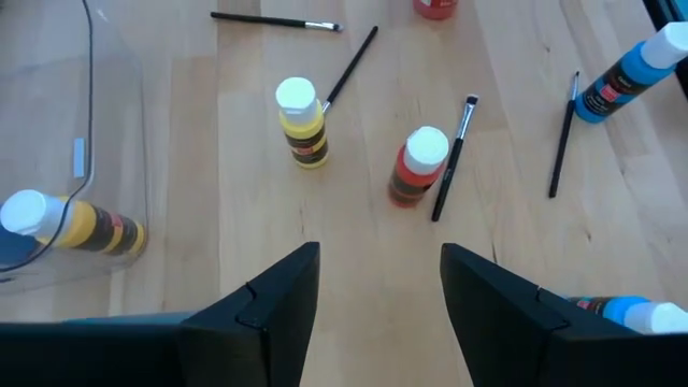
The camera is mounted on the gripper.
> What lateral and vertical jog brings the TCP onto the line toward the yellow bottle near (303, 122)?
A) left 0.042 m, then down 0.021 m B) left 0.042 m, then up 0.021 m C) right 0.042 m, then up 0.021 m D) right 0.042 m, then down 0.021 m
B
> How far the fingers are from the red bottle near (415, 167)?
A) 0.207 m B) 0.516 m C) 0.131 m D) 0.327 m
C
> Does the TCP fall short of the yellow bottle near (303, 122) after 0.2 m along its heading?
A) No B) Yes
A
